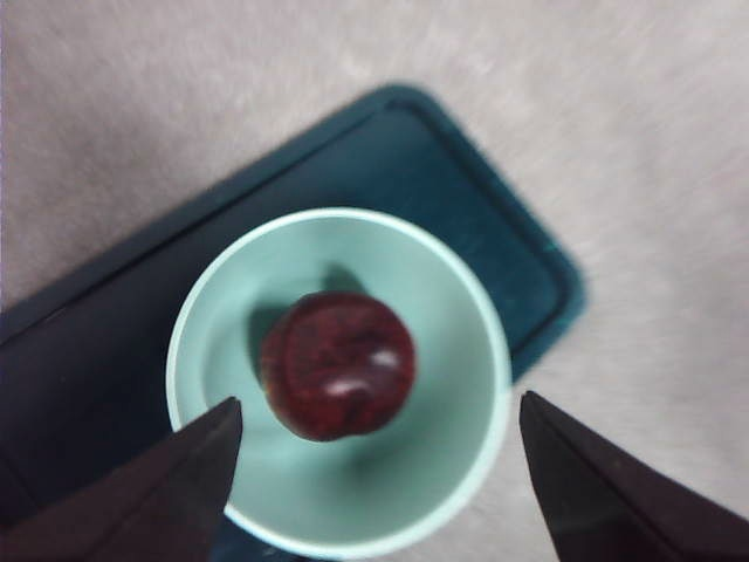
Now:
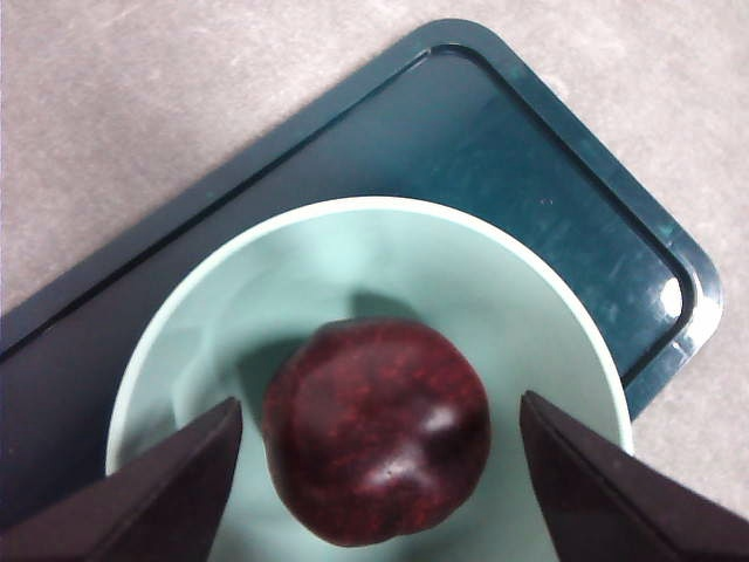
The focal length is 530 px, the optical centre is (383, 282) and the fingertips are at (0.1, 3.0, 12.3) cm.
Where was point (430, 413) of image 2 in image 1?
[377, 349]
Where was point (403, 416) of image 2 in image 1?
[359, 349]
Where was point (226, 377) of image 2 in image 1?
[233, 329]
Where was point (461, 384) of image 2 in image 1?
[398, 334]
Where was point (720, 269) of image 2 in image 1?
[590, 277]
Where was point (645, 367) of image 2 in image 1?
[531, 341]
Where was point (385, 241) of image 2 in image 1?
[351, 238]
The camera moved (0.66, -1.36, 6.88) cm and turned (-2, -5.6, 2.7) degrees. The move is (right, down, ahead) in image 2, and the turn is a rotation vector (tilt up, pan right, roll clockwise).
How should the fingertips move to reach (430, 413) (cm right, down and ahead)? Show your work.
In image 1: (377, 349)
Lens distortion: small
Without the rotation = (377, 349) rotated by (2, 5.6, -2.7) degrees = (432, 329)
Parallax in y = 329 - 413 = -84 px
Pixels from centre = 329 - 282 = 47 px
Depth = (focal length · move down - pixels from centre · move ahead) / parallax = (530 · (-1.36) - 47 · 6.88) / (-84) = (-720.8 - 323.36) / (-84) = -1044.16 / (-84) = 12.4 cm
Right of the camera = (x - centre x) · depth / focal length = (430 - 383) · 12.4 / 530 = 1.1 cm
Down from the camera = (y - centre y) · depth / focal length = (413 - 282) · 12.4 / 530 = 3.1 cm
From the fingertips = (right, down, depth) - fingertips = (1.1, 3.1, 12.4) - (0.1, 3.0, 12.3) = (1.0, 0.1, 0.1) cm
Would closing now pinch that exact spot? yes
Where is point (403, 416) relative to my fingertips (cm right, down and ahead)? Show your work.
In image 1: (359, 349)
Lens distortion: small
Without the rotation = (359, 349) rotated by (2, 5.6, -2.7) degrees = (414, 330)
Parallax in y = 330 - 416 = -86 px
Pixels from centre = 330 - 282 = 48 px
Depth = (focal length · move down - pixels from centre · move ahead) / parallax = (530 · (-1.36) - 48 · 6.88) / (-86) = (-720.8 - 330.24) / (-86) = -1051.04 / (-86) = 12.2 cm
Right of the camera = (x - centre x) · depth / focal length = (403 - 383) · 12.2 / 530 = 0.5 cm
Down from the camera = (y - centre y) · depth / focal length = (416 - 282) · 12.2 / 530 = 3.1 cm
From the fingertips = (right, down, depth) - fingertips = (0.5, 3.1, 12.2) - (0.1, 3.0, 12.3) = (0.4, 0.1, -0.1) cm
Would closing now pinch that exact spot? yes
